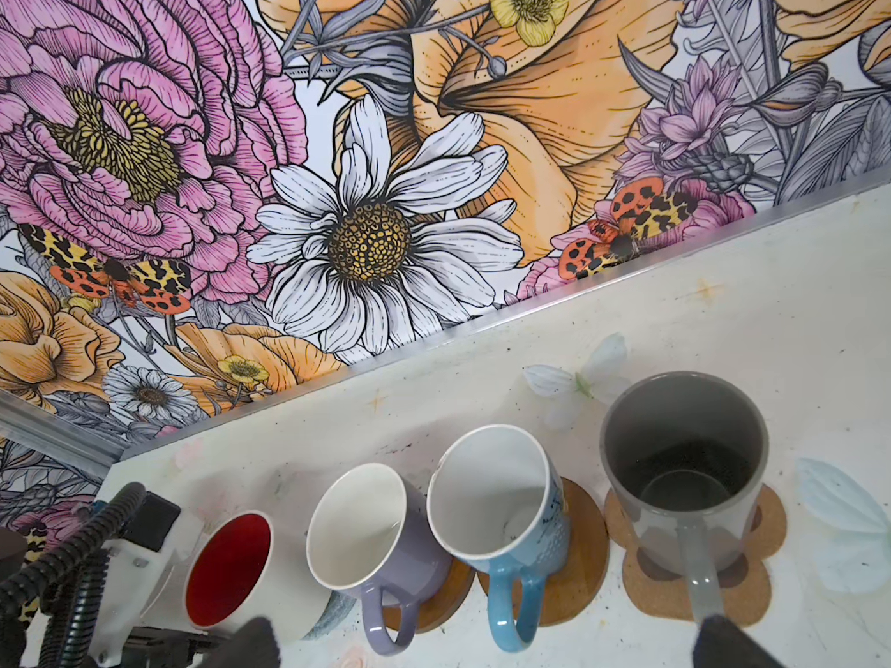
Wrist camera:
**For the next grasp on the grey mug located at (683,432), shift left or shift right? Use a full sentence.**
To reach the grey mug located at (683,432), the hand has to go right.

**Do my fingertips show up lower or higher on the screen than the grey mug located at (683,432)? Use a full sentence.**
The fingertips are lower in the picture.

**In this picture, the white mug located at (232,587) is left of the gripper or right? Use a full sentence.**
The side of the gripper that the white mug located at (232,587) is on is the left.

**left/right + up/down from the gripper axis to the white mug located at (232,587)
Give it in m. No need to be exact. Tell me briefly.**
Go 0.22 metres to the left and 0.22 metres down.

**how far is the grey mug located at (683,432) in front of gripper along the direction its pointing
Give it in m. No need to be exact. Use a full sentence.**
Moving straight along its axis, the tool tip reaches the level of the grey mug located at (683,432) after 0.18 metres.

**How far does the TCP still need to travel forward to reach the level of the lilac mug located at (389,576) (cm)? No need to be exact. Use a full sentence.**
Projected onto the approach axis, the distance from the fingertips to the lilac mug located at (389,576) comes to 15 centimetres.

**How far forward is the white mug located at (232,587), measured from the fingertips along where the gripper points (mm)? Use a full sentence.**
Along the tool axis, the white mug located at (232,587) sits beyond the tool tip by 205 millimetres.

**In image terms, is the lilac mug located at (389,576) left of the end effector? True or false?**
True.

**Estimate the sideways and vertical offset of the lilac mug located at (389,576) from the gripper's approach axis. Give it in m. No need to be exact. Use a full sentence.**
The gripper should go 0.06 metres to the left and 0.15 metres down.

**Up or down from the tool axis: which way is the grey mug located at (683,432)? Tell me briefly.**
It's down in the gripper's frame.

